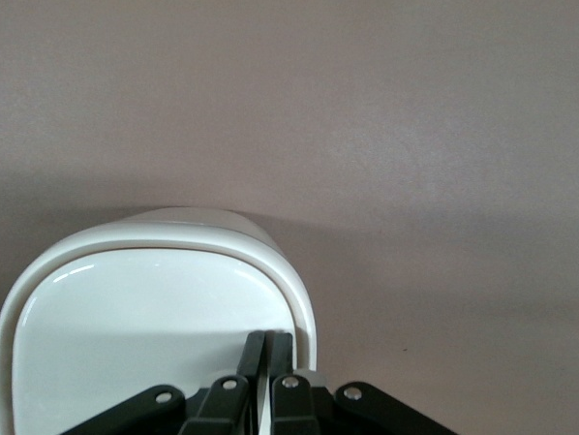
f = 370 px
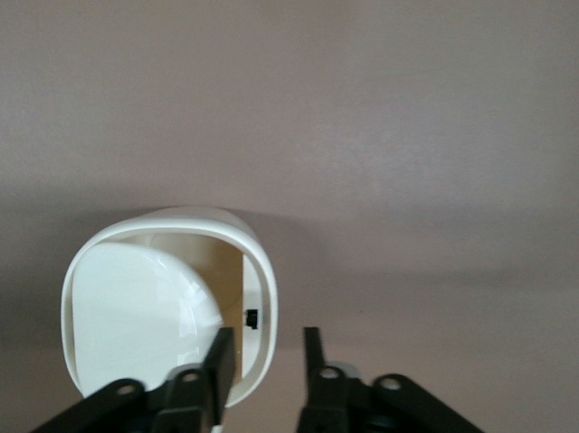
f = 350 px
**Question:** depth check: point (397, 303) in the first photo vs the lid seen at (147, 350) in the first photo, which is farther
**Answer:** point (397, 303) in the first photo

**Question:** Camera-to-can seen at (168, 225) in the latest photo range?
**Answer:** about 21.6 cm

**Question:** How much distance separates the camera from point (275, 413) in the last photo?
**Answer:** about 38.3 cm

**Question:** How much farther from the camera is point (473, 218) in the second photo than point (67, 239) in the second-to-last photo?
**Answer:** 23.2 cm

